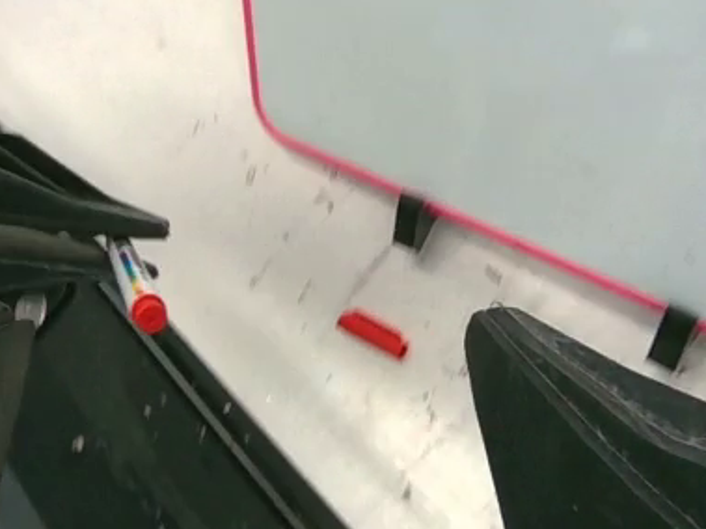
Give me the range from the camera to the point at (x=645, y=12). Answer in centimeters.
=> 30.9 cm
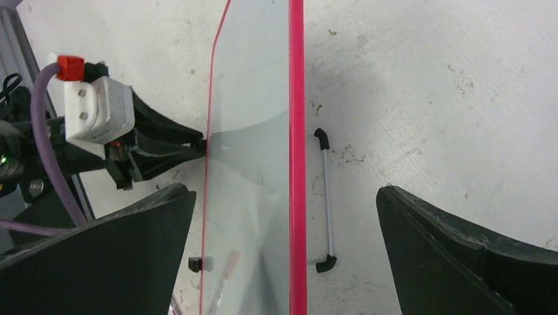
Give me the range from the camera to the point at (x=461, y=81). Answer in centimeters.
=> 33.4 cm
